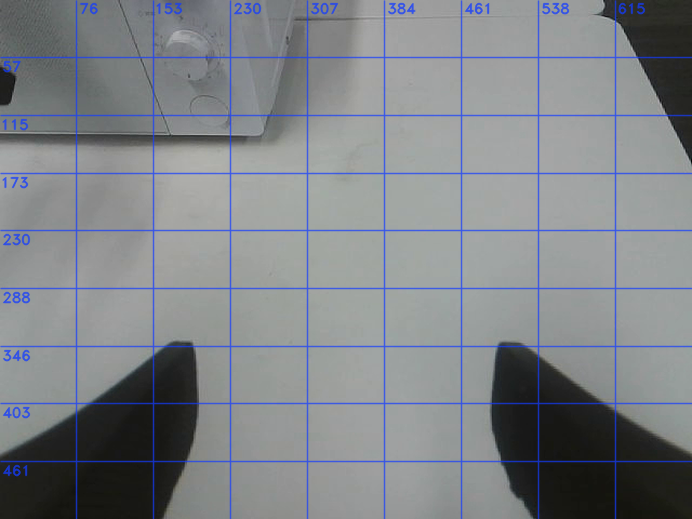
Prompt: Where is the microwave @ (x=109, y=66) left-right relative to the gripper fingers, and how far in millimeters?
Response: 196 to the left

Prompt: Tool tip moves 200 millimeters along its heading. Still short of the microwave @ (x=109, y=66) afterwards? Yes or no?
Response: Yes.

